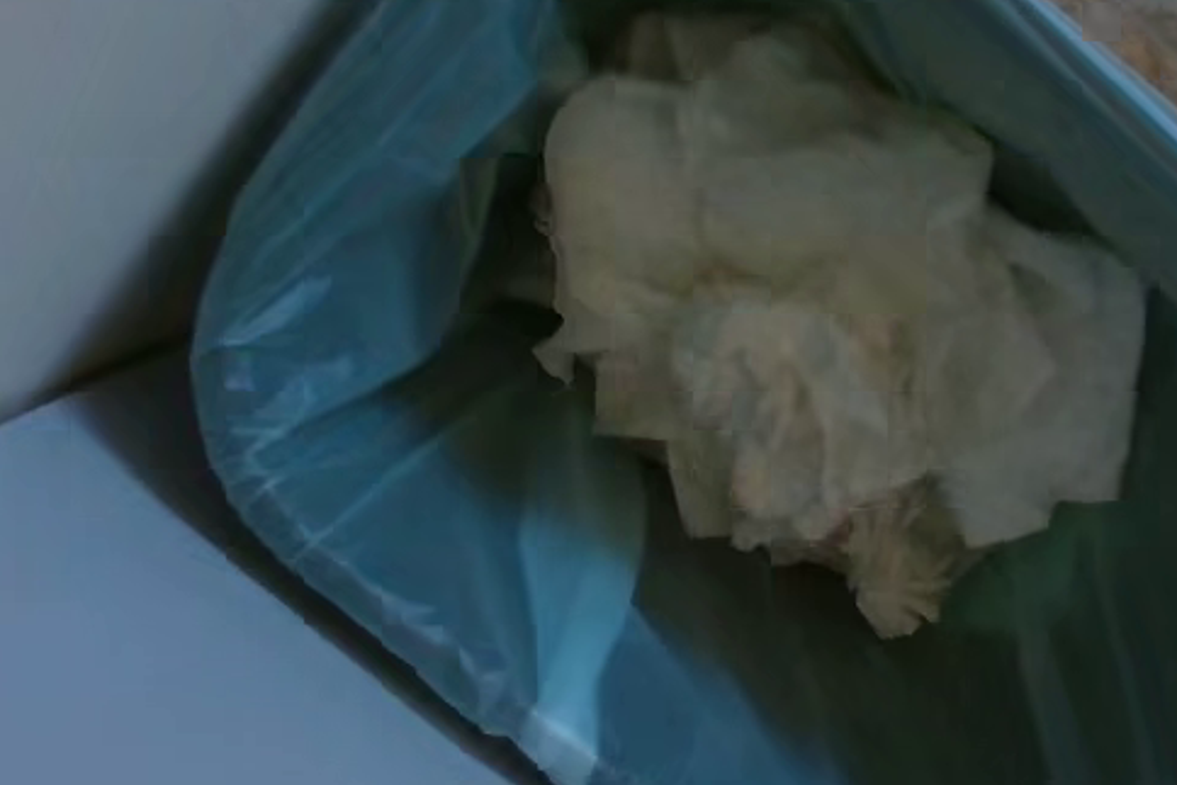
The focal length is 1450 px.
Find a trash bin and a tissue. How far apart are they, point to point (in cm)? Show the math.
Trash bin: pixel (378, 419), depth ≈ 50.1 cm
Tissue: pixel (791, 419), depth ≈ 60.1 cm
Difference in the image plane ≈ 14.8 cm
Depth difference = 60.1 − 50.1 = 10.0 cm
Total distance = √(difference in the image plane² + depth difference²) = √(14.8² + 10.0²) = 17.9 cm
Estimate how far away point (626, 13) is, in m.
0.58
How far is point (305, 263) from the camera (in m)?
0.43
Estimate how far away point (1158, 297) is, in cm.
61.6
